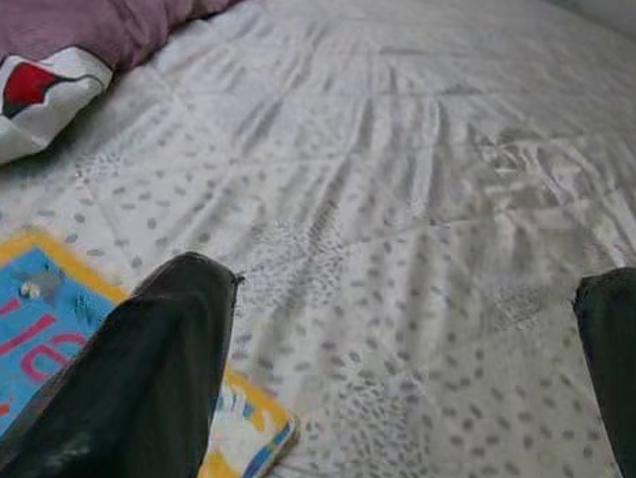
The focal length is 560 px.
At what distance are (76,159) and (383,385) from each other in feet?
0.734

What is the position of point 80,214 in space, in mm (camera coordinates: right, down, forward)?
(-126, -13, 311)

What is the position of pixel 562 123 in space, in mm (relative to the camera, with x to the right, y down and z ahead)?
(292, -138, 650)

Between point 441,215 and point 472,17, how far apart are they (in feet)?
1.983

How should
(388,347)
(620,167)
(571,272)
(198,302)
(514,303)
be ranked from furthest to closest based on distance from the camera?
(620,167)
(571,272)
(514,303)
(388,347)
(198,302)

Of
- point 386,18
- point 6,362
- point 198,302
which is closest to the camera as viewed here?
point 198,302

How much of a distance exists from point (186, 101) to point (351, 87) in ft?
0.583

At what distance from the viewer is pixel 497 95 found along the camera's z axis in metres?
0.650

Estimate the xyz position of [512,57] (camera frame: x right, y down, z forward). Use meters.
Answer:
(0.282, -0.262, 0.796)

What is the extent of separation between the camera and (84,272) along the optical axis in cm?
27.0

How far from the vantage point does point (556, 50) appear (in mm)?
906

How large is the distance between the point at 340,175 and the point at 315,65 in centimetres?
19.0

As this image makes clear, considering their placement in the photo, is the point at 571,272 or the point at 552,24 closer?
the point at 571,272

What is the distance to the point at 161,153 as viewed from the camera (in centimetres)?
37.3

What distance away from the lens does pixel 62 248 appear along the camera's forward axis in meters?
0.277

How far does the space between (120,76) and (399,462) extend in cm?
33.9

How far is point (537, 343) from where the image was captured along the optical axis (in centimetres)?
33.4

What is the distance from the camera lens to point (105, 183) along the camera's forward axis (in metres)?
0.336

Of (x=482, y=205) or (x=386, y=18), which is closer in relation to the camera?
(x=482, y=205)

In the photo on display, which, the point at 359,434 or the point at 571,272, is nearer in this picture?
the point at 359,434

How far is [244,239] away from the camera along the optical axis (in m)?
0.333

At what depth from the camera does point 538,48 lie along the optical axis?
87.5 centimetres
